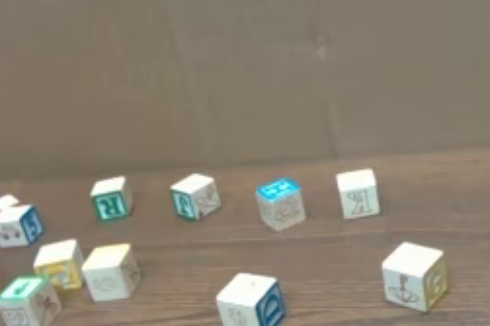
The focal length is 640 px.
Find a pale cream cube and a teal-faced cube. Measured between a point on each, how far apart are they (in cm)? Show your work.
Pale cream cube: pixel (356, 182), depth ≈ 51.8 cm
Teal-faced cube: pixel (282, 205), depth ≈ 52.7 cm
Offset in the image plane ≈ 6.4 cm
Depth offset = 52.7 - 51.8 = 0.9 cm
Total distance = √(offset in the image plane² + depth offset²) = √(6.4² + 0.9²) = 6.5 cm
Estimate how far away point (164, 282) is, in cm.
49.1
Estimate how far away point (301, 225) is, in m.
0.533
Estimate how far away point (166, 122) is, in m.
0.691
